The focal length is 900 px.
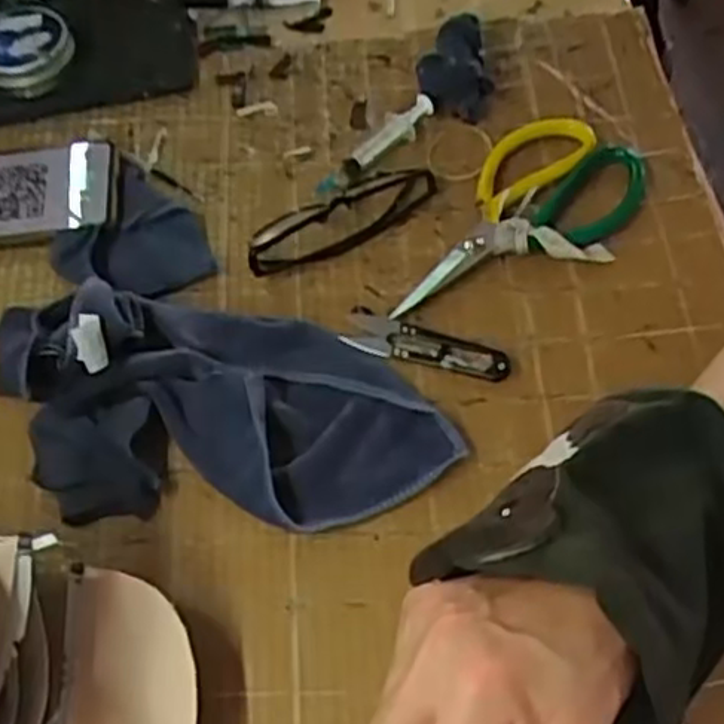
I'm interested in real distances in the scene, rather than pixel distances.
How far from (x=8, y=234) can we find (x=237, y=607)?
0.952ft

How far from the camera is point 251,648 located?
449mm

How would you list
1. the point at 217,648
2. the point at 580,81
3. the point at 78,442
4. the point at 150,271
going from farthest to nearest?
the point at 580,81 > the point at 150,271 > the point at 78,442 > the point at 217,648

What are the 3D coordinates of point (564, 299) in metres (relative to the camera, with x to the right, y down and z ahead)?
(0.124, -0.038, 0.558)

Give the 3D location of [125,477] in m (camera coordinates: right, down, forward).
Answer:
(-0.128, 0.063, 0.485)

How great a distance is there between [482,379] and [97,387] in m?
0.220

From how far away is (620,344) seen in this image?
541mm

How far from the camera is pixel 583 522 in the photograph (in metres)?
0.318

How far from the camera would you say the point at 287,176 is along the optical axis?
24.46 inches

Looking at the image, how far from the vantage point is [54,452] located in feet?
1.637

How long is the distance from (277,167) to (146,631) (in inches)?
13.06

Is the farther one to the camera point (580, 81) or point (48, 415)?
point (580, 81)

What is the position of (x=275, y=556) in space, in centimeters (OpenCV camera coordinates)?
(-4.6, 10.4, 47.4)

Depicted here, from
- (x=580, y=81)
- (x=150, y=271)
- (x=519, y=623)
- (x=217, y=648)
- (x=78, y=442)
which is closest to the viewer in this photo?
(x=519, y=623)

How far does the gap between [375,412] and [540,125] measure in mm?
245

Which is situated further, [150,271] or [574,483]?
[150,271]

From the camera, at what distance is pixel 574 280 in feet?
1.850

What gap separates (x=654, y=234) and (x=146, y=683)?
40.3 cm

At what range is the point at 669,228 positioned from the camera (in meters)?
0.581

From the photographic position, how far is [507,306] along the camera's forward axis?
553 mm

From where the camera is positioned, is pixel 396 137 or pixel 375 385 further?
pixel 396 137

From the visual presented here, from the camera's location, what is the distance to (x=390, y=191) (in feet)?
1.932
